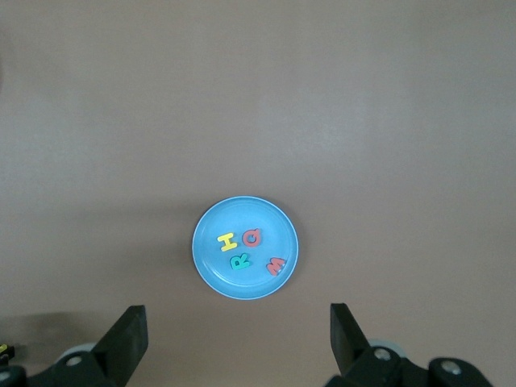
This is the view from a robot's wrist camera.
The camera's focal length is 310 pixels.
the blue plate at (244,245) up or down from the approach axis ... down
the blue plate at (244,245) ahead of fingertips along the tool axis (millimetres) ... 426
